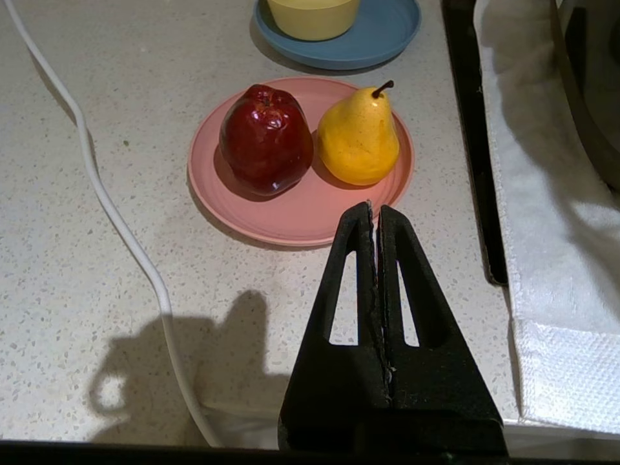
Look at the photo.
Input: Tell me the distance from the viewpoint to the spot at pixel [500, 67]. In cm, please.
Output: 42.1 centimeters
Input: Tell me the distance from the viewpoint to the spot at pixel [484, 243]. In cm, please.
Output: 32.3 centimeters
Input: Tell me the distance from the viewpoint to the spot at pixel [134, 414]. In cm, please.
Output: 26.1 centimeters
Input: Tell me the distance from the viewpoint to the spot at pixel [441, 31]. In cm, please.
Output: 48.0 centimeters
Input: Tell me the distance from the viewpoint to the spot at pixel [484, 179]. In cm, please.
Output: 35.8 centimeters
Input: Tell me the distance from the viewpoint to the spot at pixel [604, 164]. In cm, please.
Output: 32.6 centimeters
